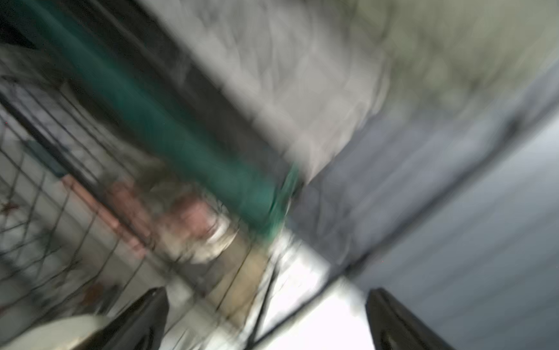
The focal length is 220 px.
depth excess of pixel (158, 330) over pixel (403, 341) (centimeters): 2
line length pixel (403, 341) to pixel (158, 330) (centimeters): 9
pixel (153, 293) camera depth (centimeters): 9
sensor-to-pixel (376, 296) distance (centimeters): 9
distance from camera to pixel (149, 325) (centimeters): 9
